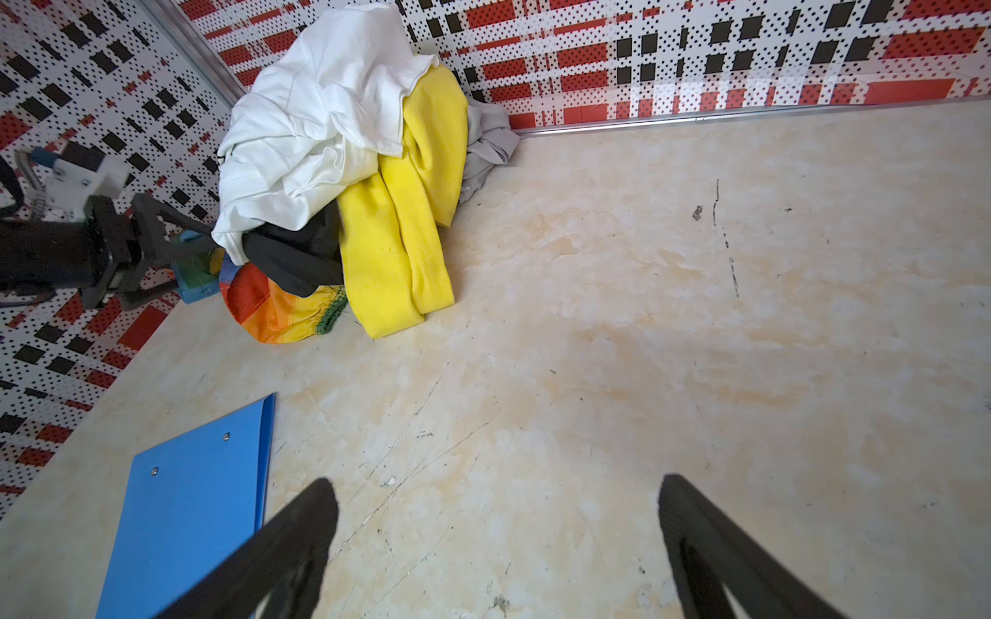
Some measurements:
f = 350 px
Question: With the camera held level facing north, which way from centre lies the blue folder, east or west?
Options: east | west
Answer: west

Question: Pulling the blue folder toward the side edge of the photo it's farthest from: left or right?
Options: left | right
Answer: right

